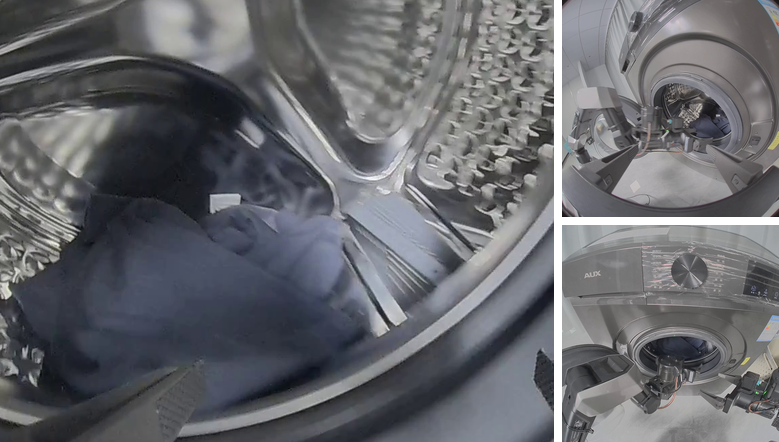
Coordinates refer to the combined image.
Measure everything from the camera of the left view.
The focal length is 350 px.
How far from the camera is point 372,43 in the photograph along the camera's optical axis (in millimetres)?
287

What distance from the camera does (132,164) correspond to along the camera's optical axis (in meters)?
0.325

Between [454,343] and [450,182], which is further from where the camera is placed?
[450,182]

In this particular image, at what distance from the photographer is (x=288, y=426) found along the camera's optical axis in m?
0.149

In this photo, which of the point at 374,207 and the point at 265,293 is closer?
the point at 265,293

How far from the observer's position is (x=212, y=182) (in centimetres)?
36.7

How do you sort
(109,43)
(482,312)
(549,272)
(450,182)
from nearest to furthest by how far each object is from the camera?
(549,272), (482,312), (109,43), (450,182)

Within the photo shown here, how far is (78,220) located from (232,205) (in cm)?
15.1

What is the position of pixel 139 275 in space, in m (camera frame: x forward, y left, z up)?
(0.245, 0.096, -0.038)

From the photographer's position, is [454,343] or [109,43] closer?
[454,343]

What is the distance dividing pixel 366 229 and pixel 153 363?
0.218 m

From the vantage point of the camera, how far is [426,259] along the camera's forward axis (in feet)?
0.843

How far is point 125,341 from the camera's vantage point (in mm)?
194

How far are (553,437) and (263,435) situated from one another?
0.118 m

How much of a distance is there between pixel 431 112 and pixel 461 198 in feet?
0.319

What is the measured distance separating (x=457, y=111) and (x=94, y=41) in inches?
12.39

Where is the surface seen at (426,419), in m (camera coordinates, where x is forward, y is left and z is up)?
(0.131, -0.059, -0.087)

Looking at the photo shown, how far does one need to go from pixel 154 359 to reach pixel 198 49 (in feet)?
0.728

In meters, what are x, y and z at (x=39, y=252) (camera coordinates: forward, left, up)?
(0.301, 0.217, -0.032)

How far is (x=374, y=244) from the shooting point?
0.312m

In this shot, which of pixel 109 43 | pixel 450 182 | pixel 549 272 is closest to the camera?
pixel 549 272

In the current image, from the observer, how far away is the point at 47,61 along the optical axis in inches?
9.55

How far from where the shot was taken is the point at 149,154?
32.6cm
